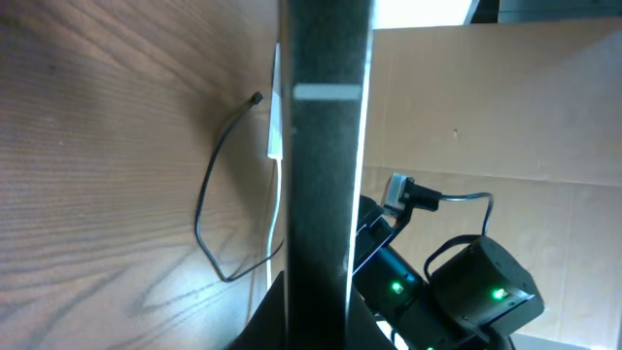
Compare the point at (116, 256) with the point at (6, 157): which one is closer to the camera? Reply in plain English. Should be the point at (6, 157).
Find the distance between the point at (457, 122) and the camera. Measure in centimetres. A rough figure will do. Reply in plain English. Approximately 88cm.
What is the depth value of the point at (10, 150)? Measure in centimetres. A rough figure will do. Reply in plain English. 20cm.
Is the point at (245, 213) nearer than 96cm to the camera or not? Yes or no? Yes
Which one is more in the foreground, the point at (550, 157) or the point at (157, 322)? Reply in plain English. the point at (157, 322)
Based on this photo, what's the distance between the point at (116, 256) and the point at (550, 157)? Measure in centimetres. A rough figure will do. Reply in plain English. They're about 96cm apart.
